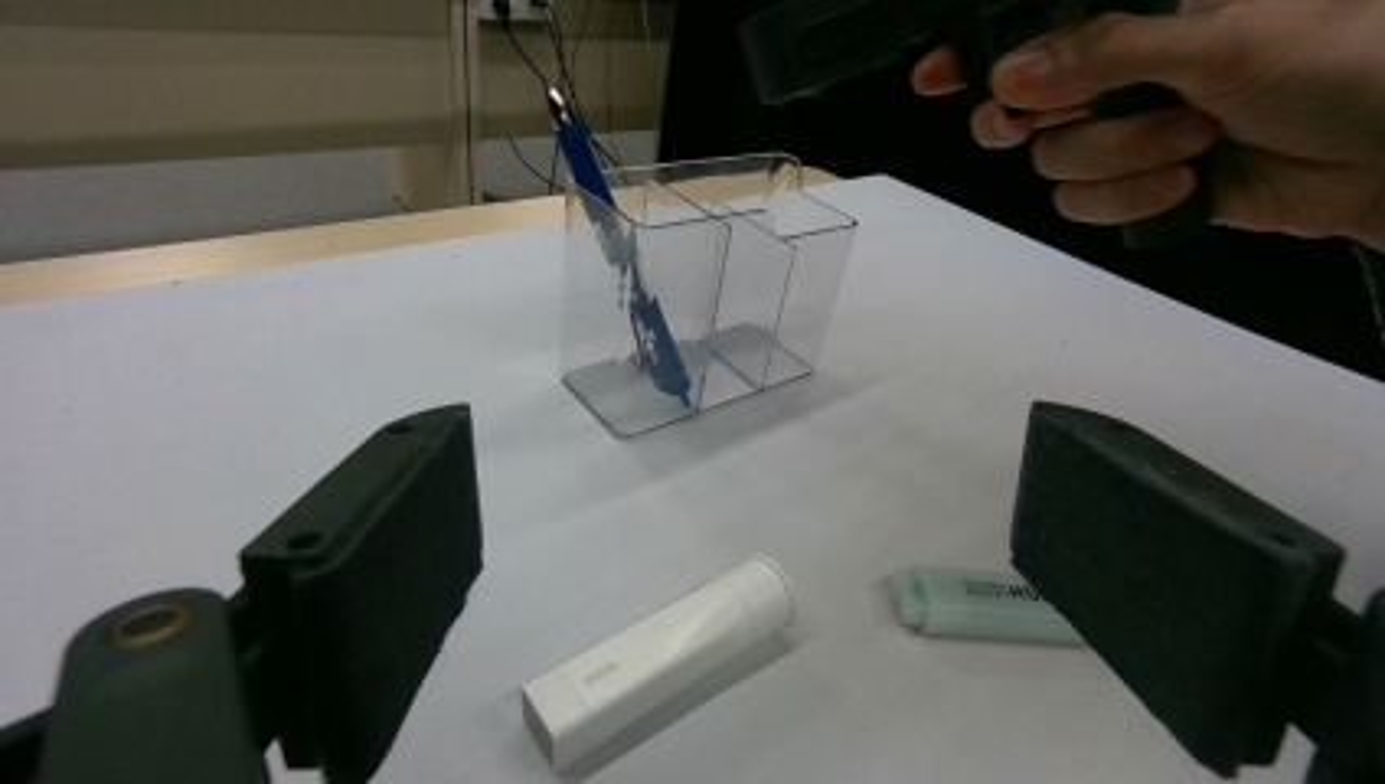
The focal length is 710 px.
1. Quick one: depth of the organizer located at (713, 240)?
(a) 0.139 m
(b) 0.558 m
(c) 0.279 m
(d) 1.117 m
(c) 0.279 m
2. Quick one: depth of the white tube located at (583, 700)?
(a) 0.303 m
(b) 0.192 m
(b) 0.192 m
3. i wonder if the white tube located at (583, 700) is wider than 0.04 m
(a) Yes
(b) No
(b) No
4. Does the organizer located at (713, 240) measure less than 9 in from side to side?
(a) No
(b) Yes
(b) Yes
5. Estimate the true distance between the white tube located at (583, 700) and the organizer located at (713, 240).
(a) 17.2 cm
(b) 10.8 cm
(a) 17.2 cm
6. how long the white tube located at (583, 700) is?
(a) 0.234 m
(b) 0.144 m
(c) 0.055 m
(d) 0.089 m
(d) 0.089 m
